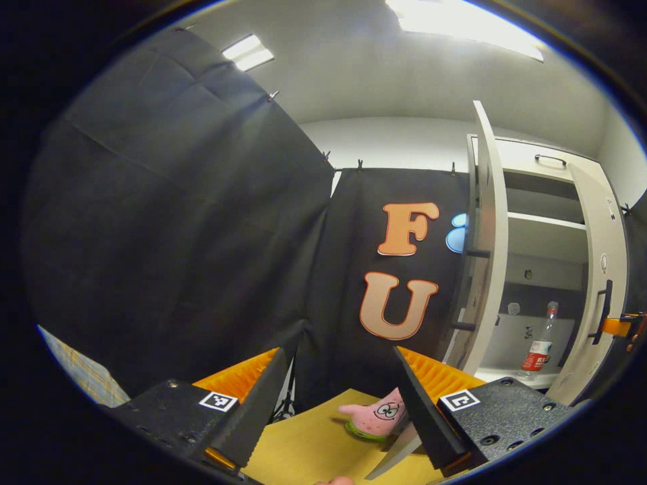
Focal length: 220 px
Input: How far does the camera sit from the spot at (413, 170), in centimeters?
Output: 101.1
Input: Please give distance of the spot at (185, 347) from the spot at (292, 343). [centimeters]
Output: 47.3
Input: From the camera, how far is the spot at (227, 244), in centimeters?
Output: 60.8
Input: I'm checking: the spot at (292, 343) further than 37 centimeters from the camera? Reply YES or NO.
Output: YES
